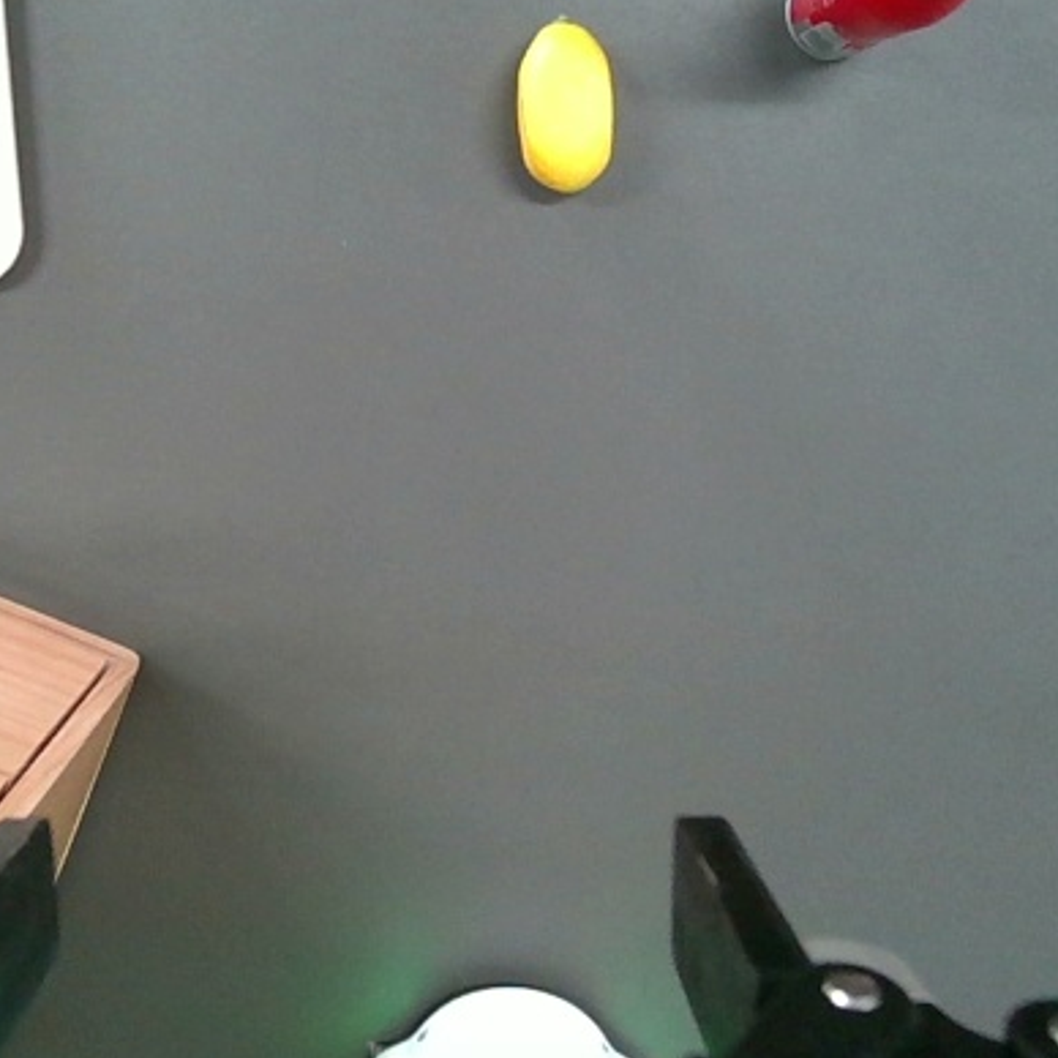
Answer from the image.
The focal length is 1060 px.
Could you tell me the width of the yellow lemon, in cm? 4.7 cm.
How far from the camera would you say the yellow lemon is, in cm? 52.0 cm.
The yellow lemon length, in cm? 8.5 cm.
